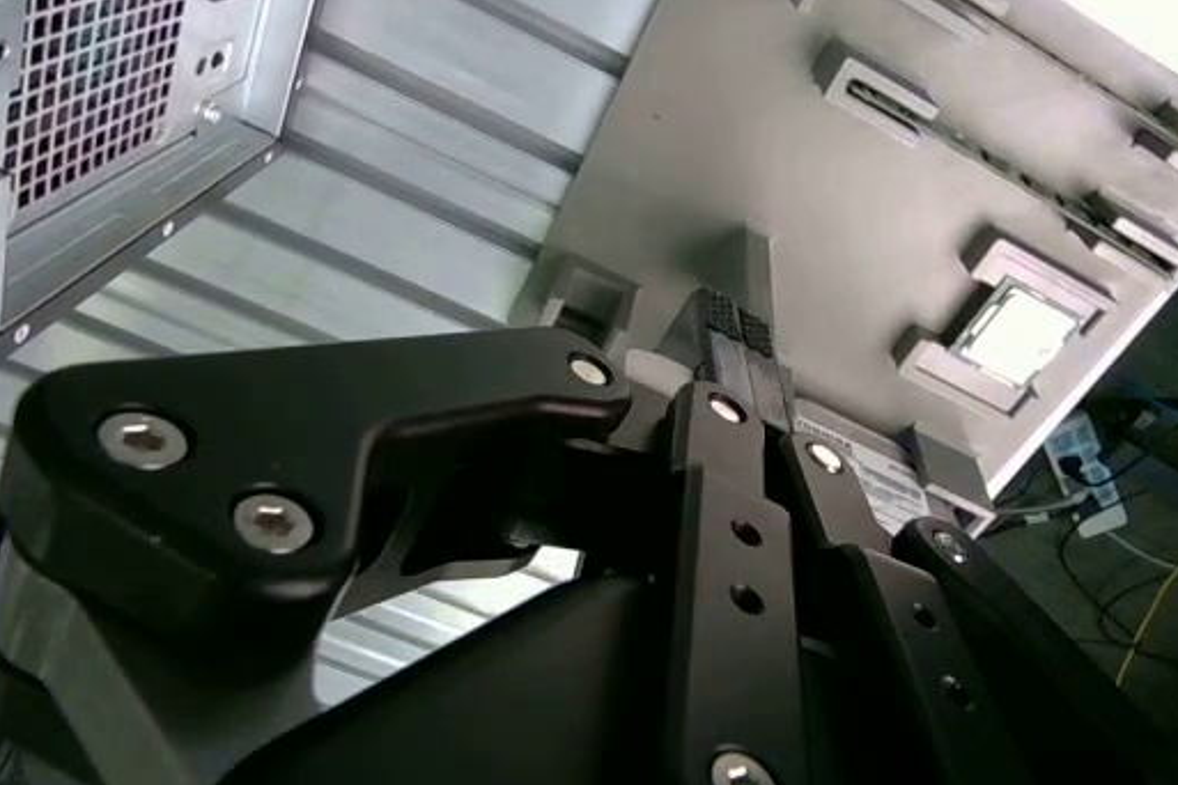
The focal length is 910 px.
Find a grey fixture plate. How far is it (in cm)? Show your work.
Position in the image: (717, 143)
Edge pixels: (641, 41), (1118, 347)
Apparent size = √((1118 - 641)² + (347 - 41)²) = 567 px
True size ≈ 21.9 cm
Depth = focal length × true size / apparent size = 910 × 21.9 / 567 = 35.1 cm
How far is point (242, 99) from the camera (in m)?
0.317
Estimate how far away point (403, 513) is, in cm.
9.8
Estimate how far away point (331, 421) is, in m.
0.085
